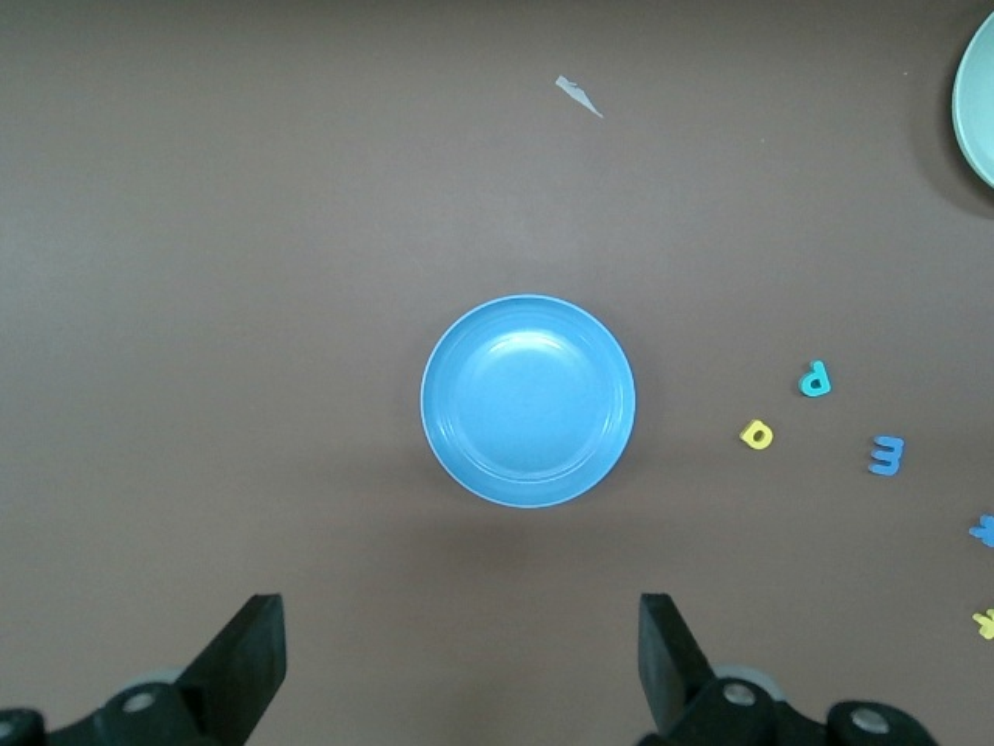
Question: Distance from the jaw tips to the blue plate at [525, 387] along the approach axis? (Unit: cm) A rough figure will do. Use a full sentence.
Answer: Ignoring sideways offset, the blue plate at [525, 387] is ahead of the fingertips along the tool axis by 41cm.

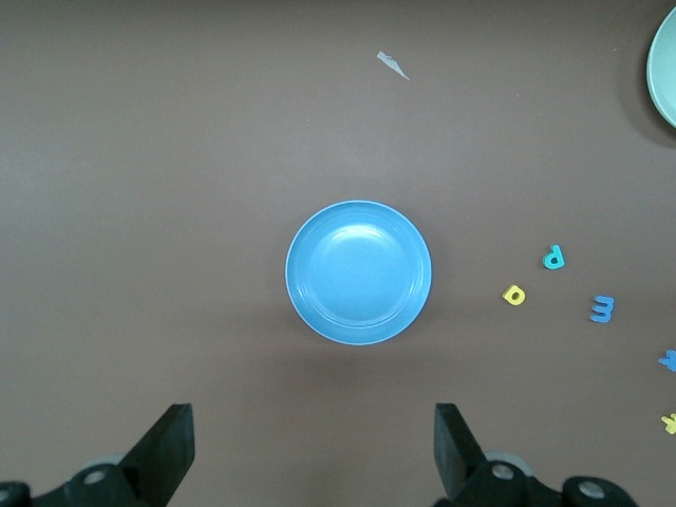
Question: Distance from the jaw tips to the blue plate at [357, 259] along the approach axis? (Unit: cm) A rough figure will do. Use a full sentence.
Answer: Ignoring sideways offset, the blue plate at [357, 259] is ahead of the fingertips along the tool axis by 41cm.

